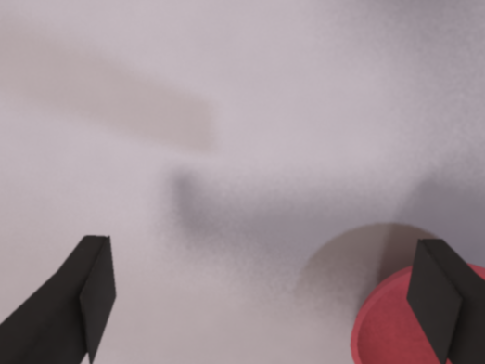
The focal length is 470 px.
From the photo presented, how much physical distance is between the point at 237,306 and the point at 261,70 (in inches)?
4.46

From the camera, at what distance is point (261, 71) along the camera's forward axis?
0.18 m

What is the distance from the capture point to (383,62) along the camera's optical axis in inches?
7.10

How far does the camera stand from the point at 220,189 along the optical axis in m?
0.20

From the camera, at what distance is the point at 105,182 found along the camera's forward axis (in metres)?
0.20

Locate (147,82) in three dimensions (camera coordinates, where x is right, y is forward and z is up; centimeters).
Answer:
(-3.7, 18.3, 3.9)

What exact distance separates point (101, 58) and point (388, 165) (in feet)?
0.41

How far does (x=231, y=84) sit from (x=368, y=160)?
0.214 feet

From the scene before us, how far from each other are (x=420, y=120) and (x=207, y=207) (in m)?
0.10

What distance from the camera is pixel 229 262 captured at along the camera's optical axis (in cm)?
21.7

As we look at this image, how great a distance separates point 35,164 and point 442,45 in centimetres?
16.9

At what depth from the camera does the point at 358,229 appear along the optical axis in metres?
0.21

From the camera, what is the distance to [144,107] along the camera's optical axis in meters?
0.19

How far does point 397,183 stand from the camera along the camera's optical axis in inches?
7.92

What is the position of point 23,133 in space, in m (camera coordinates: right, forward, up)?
(-0.089, 0.191, 0.020)

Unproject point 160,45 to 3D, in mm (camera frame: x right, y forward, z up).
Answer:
(-31, 177, 52)

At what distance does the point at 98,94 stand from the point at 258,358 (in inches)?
5.95

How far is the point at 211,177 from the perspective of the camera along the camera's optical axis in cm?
20.0
